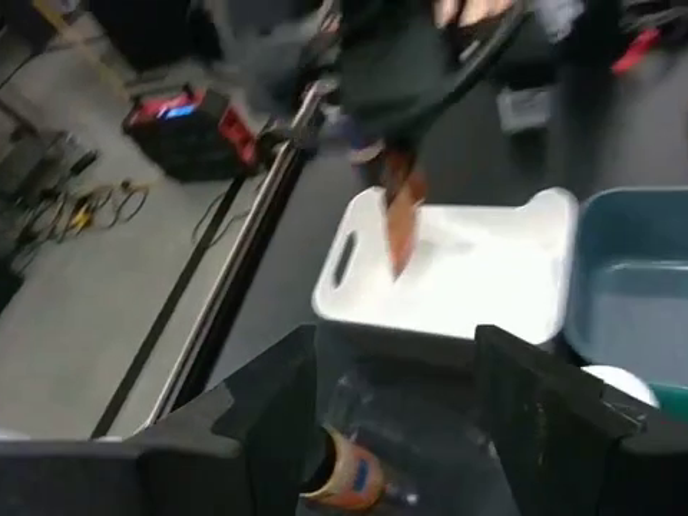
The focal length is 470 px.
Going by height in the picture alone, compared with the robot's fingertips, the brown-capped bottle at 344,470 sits lower.
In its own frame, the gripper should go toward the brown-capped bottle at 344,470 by 1.8 cm to the left and 18.2 cm down.
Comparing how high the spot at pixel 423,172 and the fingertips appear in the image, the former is higher.
